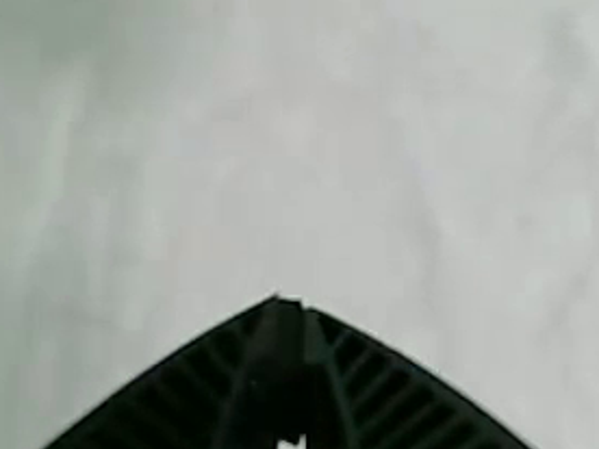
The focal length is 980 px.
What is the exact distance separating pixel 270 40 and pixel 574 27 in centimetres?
4.8

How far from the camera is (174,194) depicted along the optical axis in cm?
16.5

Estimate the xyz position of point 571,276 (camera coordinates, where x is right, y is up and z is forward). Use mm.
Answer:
(47, -9, 167)

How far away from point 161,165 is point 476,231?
2.12 inches

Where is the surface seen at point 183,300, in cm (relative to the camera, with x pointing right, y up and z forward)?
(-2.0, -1.3, 17.2)

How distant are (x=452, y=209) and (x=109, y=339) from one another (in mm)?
64

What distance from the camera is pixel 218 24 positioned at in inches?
6.06

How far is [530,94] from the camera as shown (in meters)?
0.156

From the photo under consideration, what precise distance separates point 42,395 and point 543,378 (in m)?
0.090

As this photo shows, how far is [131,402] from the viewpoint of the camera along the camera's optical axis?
0.355ft

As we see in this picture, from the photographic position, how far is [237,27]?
154mm

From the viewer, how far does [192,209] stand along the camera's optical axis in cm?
16.5

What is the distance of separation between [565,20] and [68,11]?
78 millimetres

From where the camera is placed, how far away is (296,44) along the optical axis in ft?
0.507

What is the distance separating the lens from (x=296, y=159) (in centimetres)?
16.1

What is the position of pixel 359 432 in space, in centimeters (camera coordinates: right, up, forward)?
(0.6, -2.2, 10.4)

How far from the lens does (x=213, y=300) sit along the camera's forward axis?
171 millimetres

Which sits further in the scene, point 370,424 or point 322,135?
point 322,135
